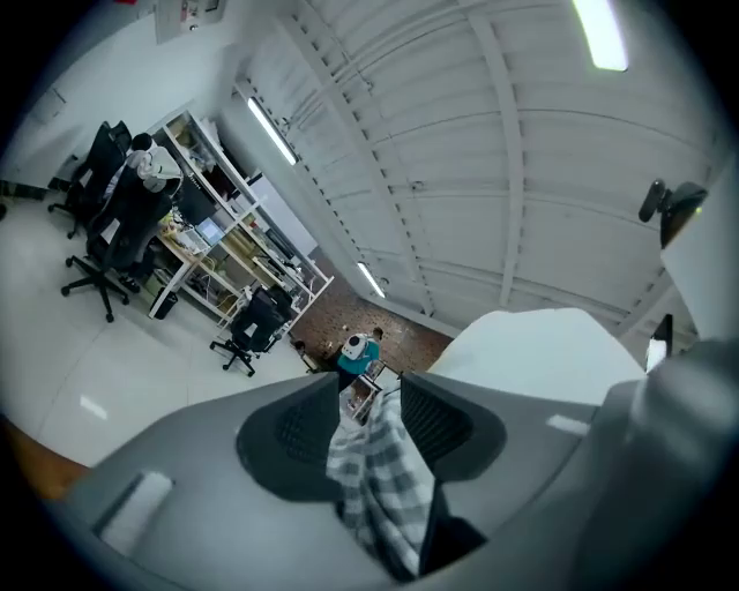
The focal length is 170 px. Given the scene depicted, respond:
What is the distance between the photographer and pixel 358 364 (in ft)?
7.992
